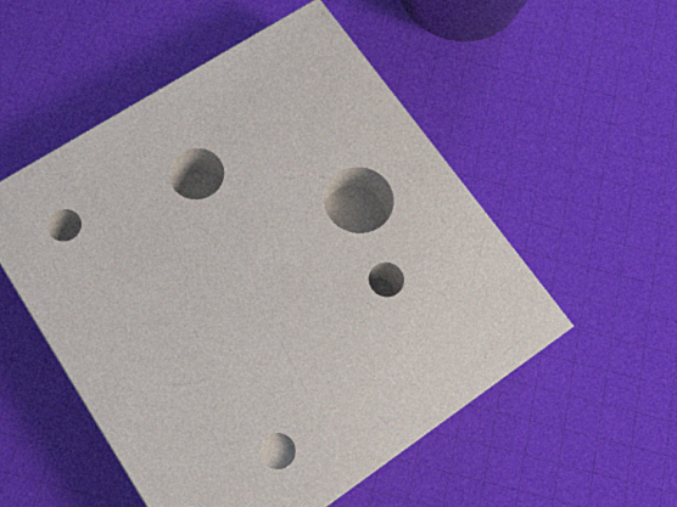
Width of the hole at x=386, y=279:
1.3 cm
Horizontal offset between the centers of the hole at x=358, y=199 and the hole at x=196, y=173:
6.2 cm
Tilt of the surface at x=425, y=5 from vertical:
7°
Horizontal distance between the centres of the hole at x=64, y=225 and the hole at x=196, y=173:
5.2 cm
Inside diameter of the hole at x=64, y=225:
1.3 cm
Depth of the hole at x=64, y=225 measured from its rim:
1.5 cm
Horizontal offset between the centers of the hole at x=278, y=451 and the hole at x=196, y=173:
10.6 cm
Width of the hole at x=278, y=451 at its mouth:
1.2 cm
